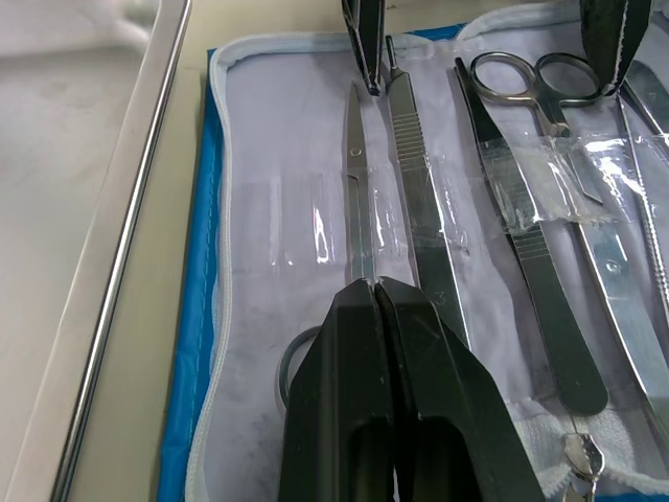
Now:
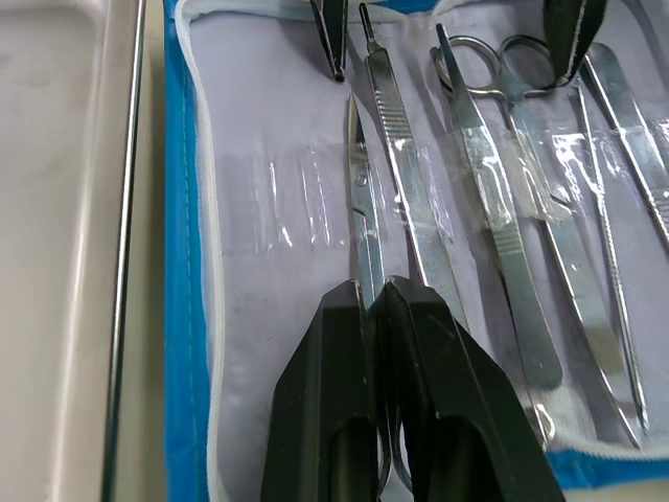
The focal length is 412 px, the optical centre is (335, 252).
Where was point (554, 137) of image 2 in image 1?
[588, 143]
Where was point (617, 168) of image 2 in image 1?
[662, 172]
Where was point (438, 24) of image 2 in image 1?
[462, 47]
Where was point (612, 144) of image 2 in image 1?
[655, 149]
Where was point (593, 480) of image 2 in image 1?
out of view
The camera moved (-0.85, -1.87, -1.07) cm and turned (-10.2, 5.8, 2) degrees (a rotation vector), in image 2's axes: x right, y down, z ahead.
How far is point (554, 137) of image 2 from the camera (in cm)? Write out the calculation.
In image 1: (588, 143)
Lens distortion: small
With the camera's turn undone = (588, 143) rotated by (10.2, -5.8, -2) degrees = (543, 60)
Parallax in y = 60 - 137 = -77 px
Pixels from centre = 60 - 252 = -192 px
Depth = (focal length * move down - pixels from centre * move ahead) / parallax = (412 * (-1.87) - (-192) * (-1.07)) / (-77) = (-770.44 - 205.44) / (-77) = -975.88 / (-77) = 12.7 cm
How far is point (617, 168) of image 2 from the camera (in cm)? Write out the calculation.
In image 1: (662, 172)
Lens distortion: small
With the camera's turn undone = (662, 172) rotated by (10.2, -5.8, -2) degrees = (609, 90)
Parallax in y = 90 - 168 = -78 px
Pixels from centre = 90 - 252 = -162 px
Depth = (focal length * move down - pixels from centre * move ahead) / parallax = (412 * (-1.87) - (-162) * (-1.07)) / (-78) = (-770.44 - 173.34) / (-78) = -943.78 / (-78) = 12.1 cm
